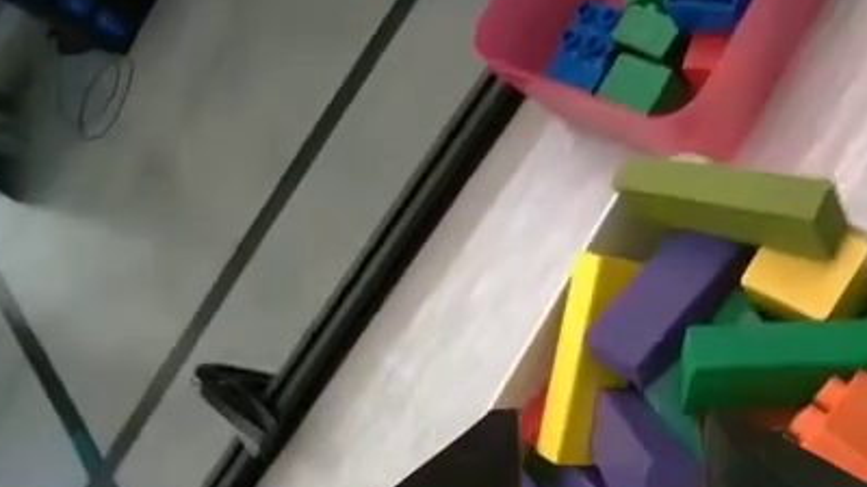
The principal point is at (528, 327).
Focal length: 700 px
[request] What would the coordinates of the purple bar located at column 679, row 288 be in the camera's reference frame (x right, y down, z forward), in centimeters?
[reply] (5.1, -1.3, 23.6)
